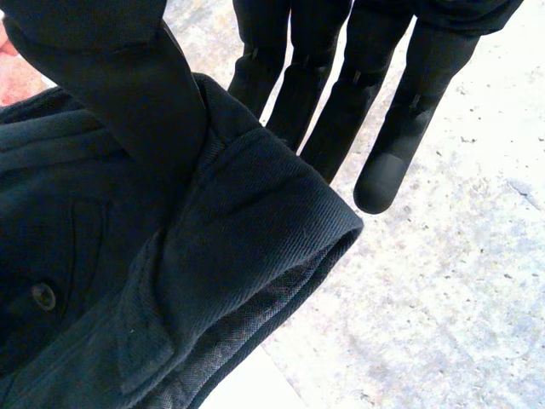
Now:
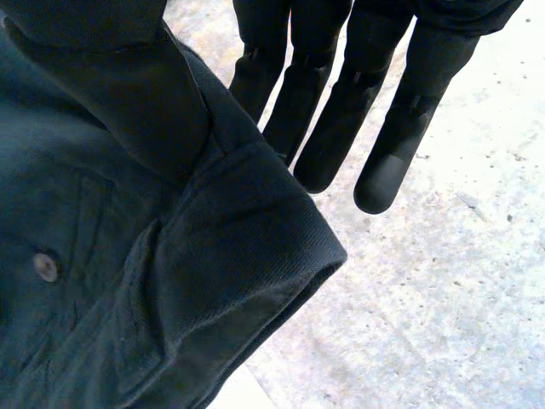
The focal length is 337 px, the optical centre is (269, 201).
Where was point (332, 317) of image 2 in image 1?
[370, 312]
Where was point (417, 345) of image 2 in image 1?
[464, 342]
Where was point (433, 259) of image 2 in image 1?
[481, 250]
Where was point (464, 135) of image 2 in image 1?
[515, 117]
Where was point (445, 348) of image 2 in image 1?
[495, 346]
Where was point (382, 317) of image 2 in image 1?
[425, 312]
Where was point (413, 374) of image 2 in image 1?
[459, 373]
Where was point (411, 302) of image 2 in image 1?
[457, 295]
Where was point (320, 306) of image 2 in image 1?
[357, 300]
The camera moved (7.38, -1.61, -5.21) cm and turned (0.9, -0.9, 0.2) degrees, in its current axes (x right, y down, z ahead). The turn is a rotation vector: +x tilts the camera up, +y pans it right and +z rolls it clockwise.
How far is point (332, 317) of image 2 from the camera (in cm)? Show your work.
Same point in image 1: (370, 312)
Lens distortion: small
Corrected for the turn = (370, 312) rotated by (-0.9, 0.9, -0.2) degrees = (377, 318)
Shift in x = 377 - 332 = 45 px
Pixels from centre = 377 - 269 = 108 px
Depth = (focal length · move right - pixels from centre · move ahead) / shift = (337 · 7.38 - 108 · (-5.21)) / 45 = (2487.06 - (-562.68)) / 45 = 3049.74 / 45 = 67.8 cm
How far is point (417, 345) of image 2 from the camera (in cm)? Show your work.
Same point in image 1: (464, 342)
Lens distortion: small
Corrected for the turn = (464, 342) rotated by (-0.9, 0.9, -0.2) degrees = (473, 349)
Shift in x = 473 - 417 = 56 px
Pixels from centre = 473 - 269 = 204 px
Depth = (focal length · move right - pixels from centre · move ahead) / shift = (337 · 7.38 - 204 · (-5.21)) / 56 = (2487.06 - (-1062.84)) / 56 = 3549.9 / 56 = 63.4 cm
